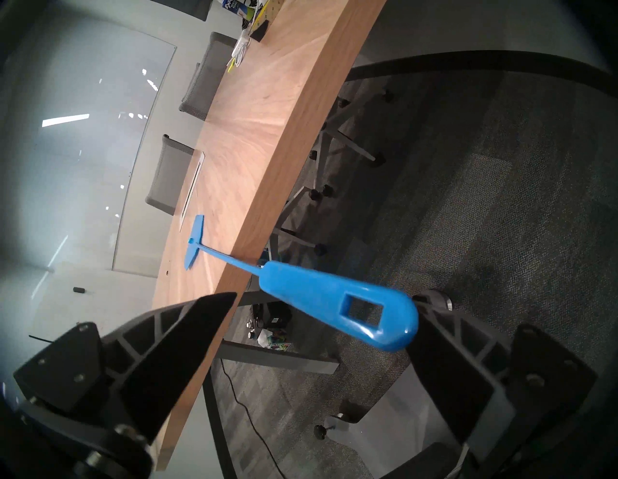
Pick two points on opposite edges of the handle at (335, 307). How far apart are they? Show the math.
Actual size: about 2.1 cm
Opposite edges: (329, 325), (347, 278)
Apparent size = sqrt((347 - 329)^2 + (325 - 278)^2) = 50 px
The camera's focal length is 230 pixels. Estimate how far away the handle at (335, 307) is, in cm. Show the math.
Distance from the camera = focal length * actual size / apparent size = 230 * 2.1 / 50 = 9.7 cm
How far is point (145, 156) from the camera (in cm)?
246.7
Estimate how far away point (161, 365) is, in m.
0.065
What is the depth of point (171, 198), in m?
1.394
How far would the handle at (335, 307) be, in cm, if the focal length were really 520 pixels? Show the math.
Distance from the camera = focal length * actual size / apparent size = 520 * 2.1 / 50 = 21.8 cm
